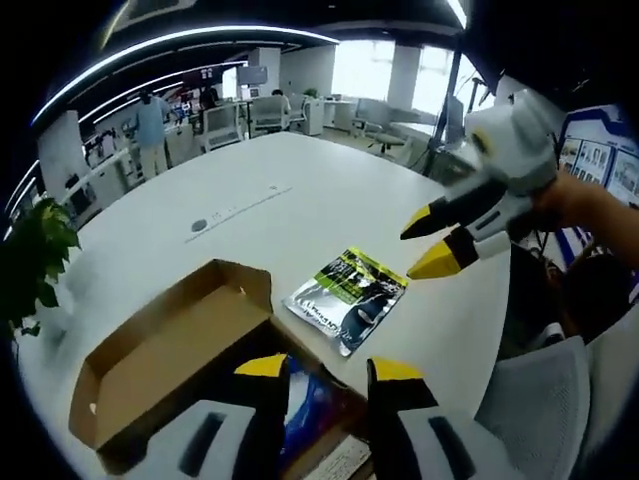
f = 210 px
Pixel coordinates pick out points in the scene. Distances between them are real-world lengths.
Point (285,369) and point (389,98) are 471 cm apart.
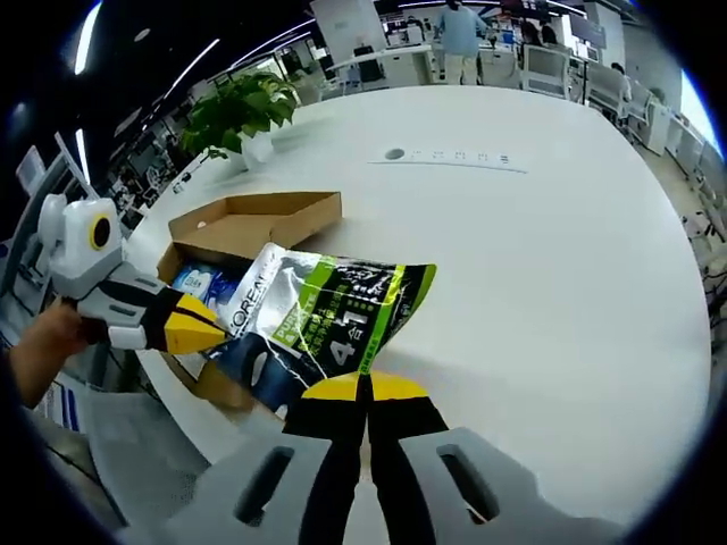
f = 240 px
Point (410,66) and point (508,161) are 281 cm apart.
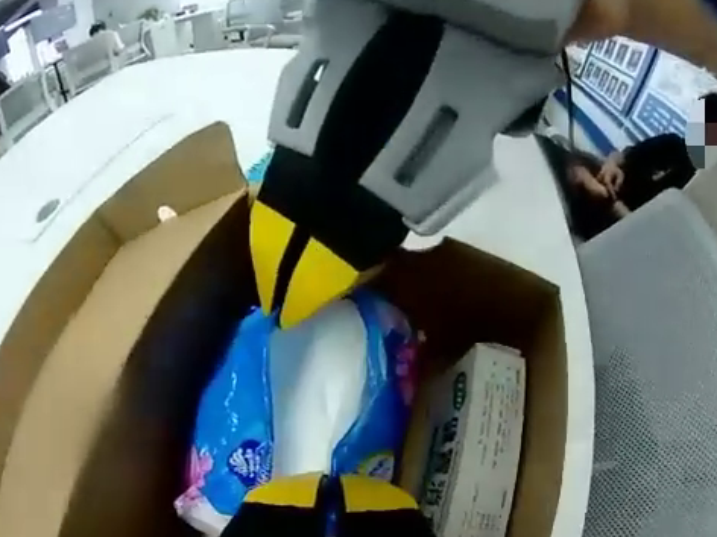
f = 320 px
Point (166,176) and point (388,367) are 16 cm apart.
